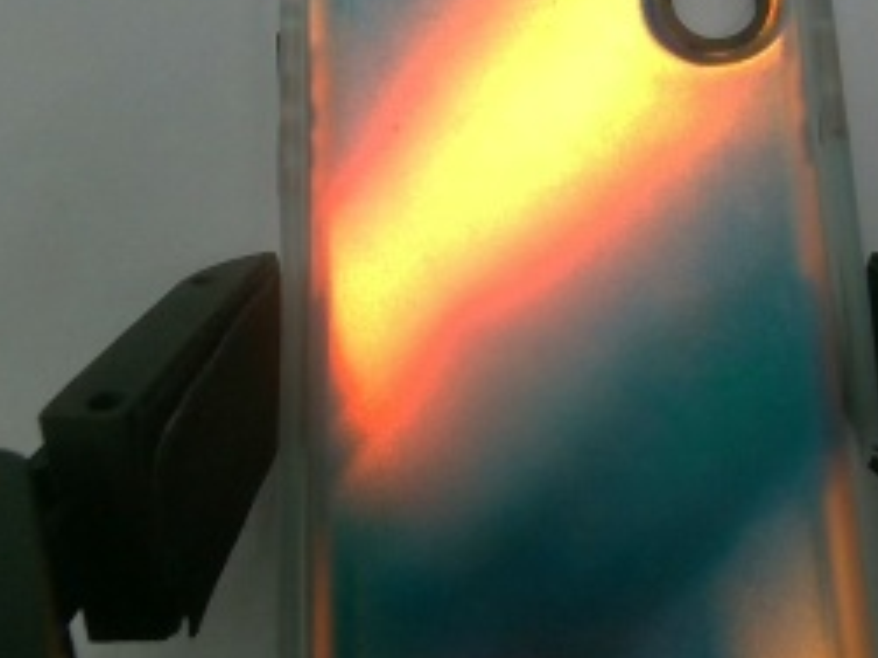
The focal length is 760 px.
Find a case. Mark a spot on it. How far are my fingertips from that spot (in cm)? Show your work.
Where the fingertips would meet: at (562, 303), depth ≈ 11.4 cm
Case: at (575, 428), depth ≈ 8.5 cm
Forward = object depth - fingertip depth = 8.5 - 11.4 = -2.9 cm
Right of the fingertips ≈ -0.1 cm
Down from the fingertips ≈ 1.2 cm
Distance = sqrt(forward^2 + right^2 + down^2) = sqrt((-2.9)^2 + (-0.1)^2 + 1.2^2) = 3.1 cm
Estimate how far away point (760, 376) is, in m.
0.085
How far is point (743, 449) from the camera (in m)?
0.084
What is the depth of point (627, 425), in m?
0.084
